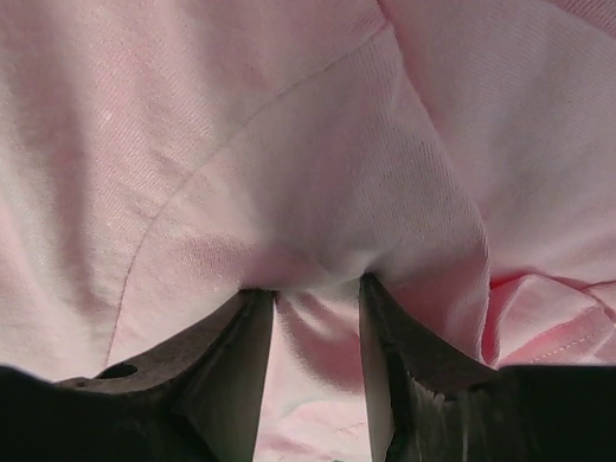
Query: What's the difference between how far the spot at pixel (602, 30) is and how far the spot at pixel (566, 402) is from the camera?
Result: 5.4cm.
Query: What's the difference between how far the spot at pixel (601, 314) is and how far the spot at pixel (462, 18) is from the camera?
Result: 5.8cm.
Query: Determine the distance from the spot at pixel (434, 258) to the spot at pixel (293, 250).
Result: 3.8cm.
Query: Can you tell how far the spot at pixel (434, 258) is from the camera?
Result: 12.5cm.
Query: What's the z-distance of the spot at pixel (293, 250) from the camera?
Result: 12.5cm.
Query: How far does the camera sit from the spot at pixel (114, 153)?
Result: 11.2cm.
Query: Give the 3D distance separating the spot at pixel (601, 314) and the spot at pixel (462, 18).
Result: 10.9cm.
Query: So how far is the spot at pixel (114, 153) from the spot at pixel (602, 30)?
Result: 10.7cm.
